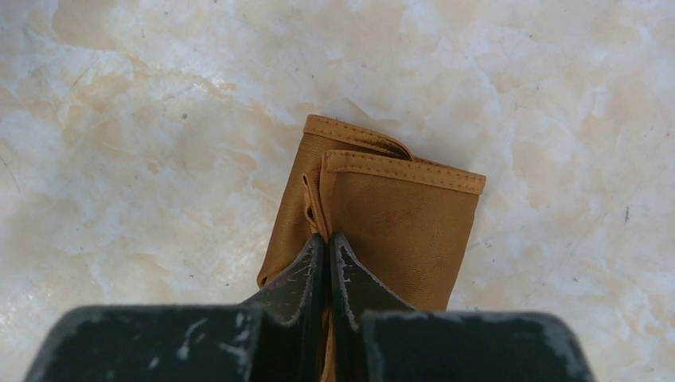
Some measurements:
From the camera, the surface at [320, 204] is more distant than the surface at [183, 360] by 11 centimetres.
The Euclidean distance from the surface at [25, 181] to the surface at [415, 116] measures 19 centimetres.
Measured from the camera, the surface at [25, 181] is 17 centimetres away.
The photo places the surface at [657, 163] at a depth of 16 centimetres.
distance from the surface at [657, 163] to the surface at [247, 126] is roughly 20 centimetres
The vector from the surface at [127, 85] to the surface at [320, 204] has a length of 11 centimetres.
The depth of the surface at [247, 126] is 17 centimetres.
